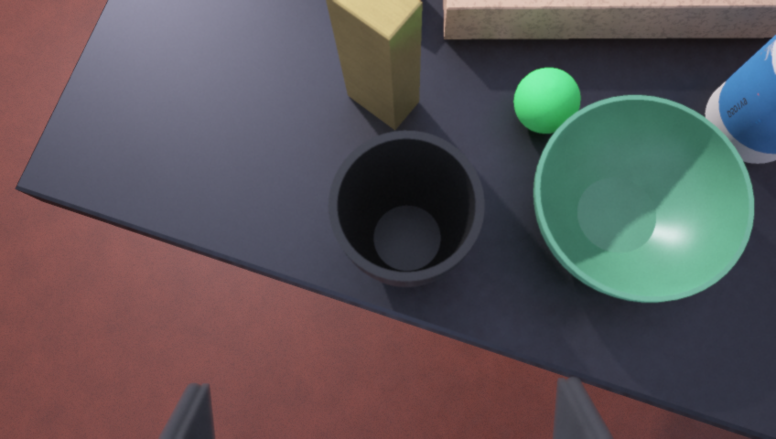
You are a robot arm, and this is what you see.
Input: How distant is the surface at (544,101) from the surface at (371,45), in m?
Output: 0.096
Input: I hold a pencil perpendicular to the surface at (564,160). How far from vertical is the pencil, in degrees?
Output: 49
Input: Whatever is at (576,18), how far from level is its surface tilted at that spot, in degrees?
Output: 90
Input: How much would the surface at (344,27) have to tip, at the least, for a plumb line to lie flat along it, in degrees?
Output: 0
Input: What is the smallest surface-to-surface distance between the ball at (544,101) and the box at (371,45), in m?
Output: 0.050
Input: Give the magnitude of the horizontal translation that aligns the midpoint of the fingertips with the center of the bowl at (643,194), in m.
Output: 0.144
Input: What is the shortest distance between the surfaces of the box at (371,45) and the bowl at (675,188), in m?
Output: 0.072
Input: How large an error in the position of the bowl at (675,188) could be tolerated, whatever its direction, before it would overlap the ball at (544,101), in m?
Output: 0.006
